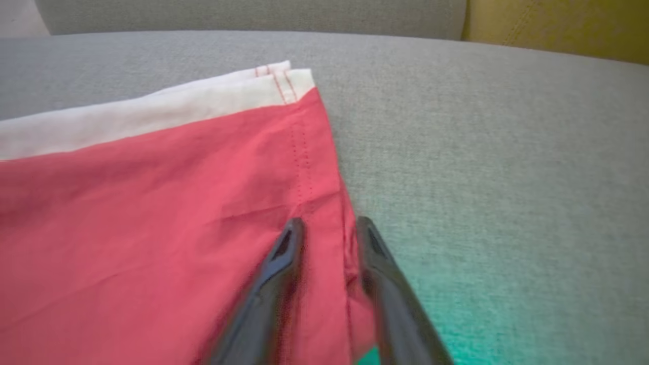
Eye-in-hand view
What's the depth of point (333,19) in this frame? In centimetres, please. Point (333,19) lies at roughly 27.8 centimetres from the camera.
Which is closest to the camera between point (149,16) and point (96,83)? Comparing point (149,16) and point (96,83), the smaller distance from the camera belongs to point (96,83).
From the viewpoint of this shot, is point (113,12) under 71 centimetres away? Yes
